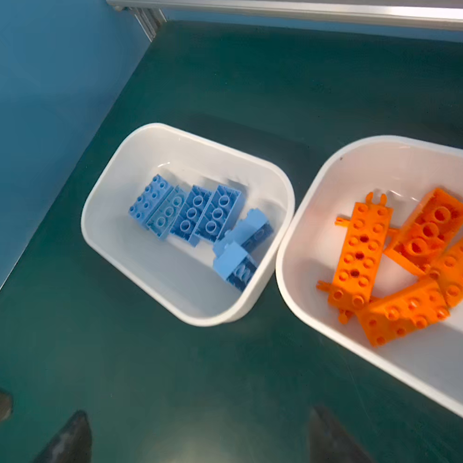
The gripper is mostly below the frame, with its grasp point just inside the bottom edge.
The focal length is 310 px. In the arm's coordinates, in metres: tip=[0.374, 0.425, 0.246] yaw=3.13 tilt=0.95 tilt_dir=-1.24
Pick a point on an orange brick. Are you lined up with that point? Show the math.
Orange brick: pixel (462, 269)
Where the gripper would land if lowered straight down: (295, 415)
Offset right in the picture ~ 0.146 m
Offset up in the picture ~ 0.103 m
Picture right, in the arm's axes = (cos(yaw), sin(yaw)) = (cos(3.13), sin(3.13)) = (-1.000, 0.012)
Picture up, in the arm's axes = (-sin(yaw), cos(yaw)) = (-0.012, -1.000)
Move = offset right * picture right + offset up * picture up = 0.146 * (-1.000, 0.012) + 0.103 * (-0.012, -1.000) = (-0.147, -0.101) m
Target = tip + move = (0.374, 0.425) + (-0.147, -0.101) = (0.227, 0.324) m
Distance to move = sqrt((-0.147)**2 + (-0.101)**2) = 0.178 m
Lined up (within 0.02 m)? 0.178 >= 0.02, so no
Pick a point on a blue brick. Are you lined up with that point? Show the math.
Blue brick: pixel (157, 189)
Where the gripper would land if lowered straight down: (295, 415)
Offset right in the picture ~ -0.139 m
Offset up in the picture ~ 0.247 m
Picture right, in the arm's axes = (cos(yaw), sin(yaw)) = (cos(3.13), sin(3.13)) = (-1.000, 0.012)
Picture up, in the arm's axes = (-sin(yaw), cos(yaw)) = (-0.012, -1.000)
Move = offset right * picture right + offset up * picture up = -0.139 * (-1.000, 0.012) + 0.247 * (-0.012, -1.000) = (0.136, -0.249) m
Target = tip + move = (0.374, 0.425) + (0.136, -0.249) = (0.510, 0.176) m
Distance to move = sqrt(0.136**2 + (-0.249)**2) = 0.284 m
Lined up (within 0.02 m)? 0.284 >= 0.02, so no
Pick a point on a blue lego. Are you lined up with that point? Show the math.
Blue lego: pixel (197, 199)
Where the gripper would land if lowered straight down: (295, 415)
Offset right in the picture ~ -0.083 m
Offset up in the picture ~ 0.219 m
Picture right, in the arm's axes = (cos(yaw), sin(yaw)) = (cos(3.13), sin(3.13)) = (-1.000, 0.012)
Picture up, in the arm's axes = (-sin(yaw), cos(yaw)) = (-0.012, -1.000)
Move = offset right * picture right + offset up * picture up = -0.083 * (-1.000, 0.012) + 0.219 * (-0.012, -1.000) = (0.080, -0.220) m
Target = tip + move = (0.374, 0.425) + (0.080, -0.220) = (0.454, 0.205) m
Distance to move = sqrt(0.080**2 + (-0.220)**2) = 0.234 m
Lined up (within 0.02 m)? 0.234 >= 0.02, so no
